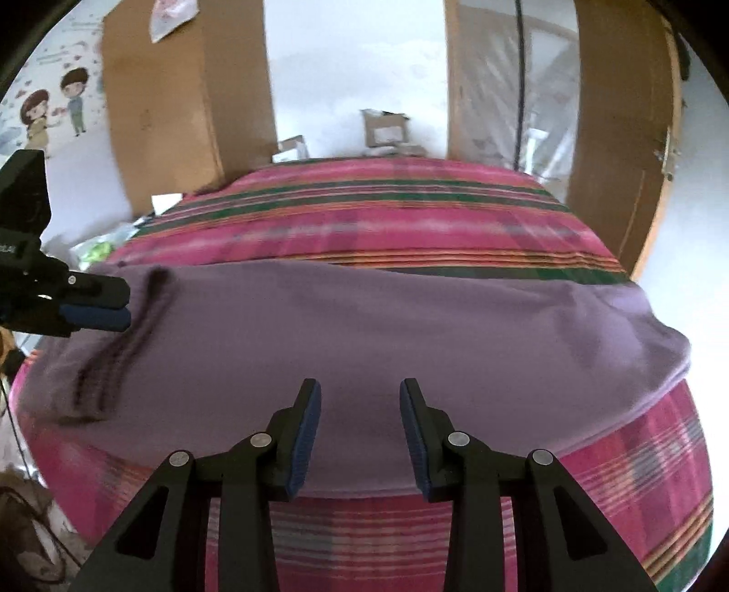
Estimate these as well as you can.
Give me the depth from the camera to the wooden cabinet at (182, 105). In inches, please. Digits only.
30.1
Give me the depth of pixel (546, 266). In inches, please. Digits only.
8.8
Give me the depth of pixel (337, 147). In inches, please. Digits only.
54.2
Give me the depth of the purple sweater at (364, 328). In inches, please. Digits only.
6.6
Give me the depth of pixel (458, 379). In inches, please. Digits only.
5.4
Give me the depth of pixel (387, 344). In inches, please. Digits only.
6.2
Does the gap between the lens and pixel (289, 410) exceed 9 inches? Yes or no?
no
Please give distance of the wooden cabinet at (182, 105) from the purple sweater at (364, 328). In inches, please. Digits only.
53.0
